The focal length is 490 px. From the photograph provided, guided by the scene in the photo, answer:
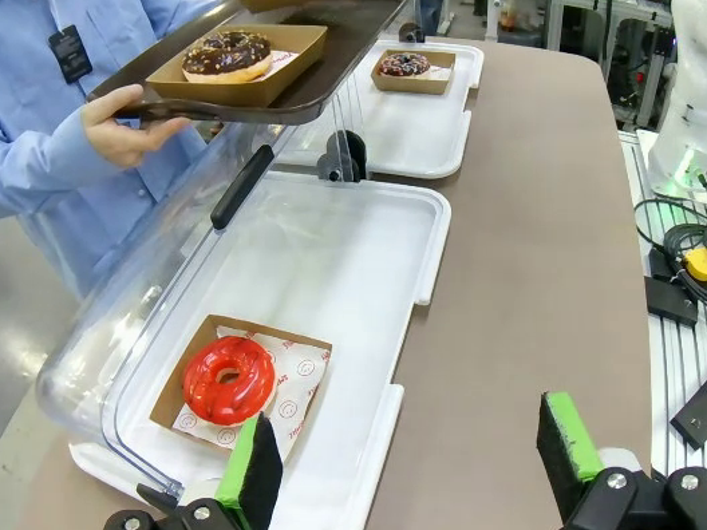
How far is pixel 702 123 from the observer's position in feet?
2.38

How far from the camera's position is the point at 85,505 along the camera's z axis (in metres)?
0.38

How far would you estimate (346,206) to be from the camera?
2.066ft

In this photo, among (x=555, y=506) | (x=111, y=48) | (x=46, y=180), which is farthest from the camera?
(x=111, y=48)

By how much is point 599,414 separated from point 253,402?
330 mm

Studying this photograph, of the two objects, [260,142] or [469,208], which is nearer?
[260,142]

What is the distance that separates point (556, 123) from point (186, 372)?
679 millimetres

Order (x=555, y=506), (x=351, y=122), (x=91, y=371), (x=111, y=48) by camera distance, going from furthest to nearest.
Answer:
(x=351, y=122)
(x=111, y=48)
(x=555, y=506)
(x=91, y=371)

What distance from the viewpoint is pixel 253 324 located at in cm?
47.9

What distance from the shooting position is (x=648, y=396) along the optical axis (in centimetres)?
41.8

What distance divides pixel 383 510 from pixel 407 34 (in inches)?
34.28

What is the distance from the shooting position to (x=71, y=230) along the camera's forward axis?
584 millimetres

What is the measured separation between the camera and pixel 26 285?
1.81 metres

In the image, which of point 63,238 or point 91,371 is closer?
point 91,371

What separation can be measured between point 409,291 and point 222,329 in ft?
0.67

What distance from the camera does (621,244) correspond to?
0.56m

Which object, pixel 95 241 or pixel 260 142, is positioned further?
pixel 95 241

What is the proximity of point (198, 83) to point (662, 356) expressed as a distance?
69.0cm

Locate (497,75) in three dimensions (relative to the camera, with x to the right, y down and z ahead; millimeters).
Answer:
(279, -371, 871)

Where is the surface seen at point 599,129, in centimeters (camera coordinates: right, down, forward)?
(41.9, -23.5, 73.5)

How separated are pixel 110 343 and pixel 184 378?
0.16 metres

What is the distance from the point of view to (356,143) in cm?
62.2

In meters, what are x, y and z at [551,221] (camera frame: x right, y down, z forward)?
(0.256, -0.057, 0.594)
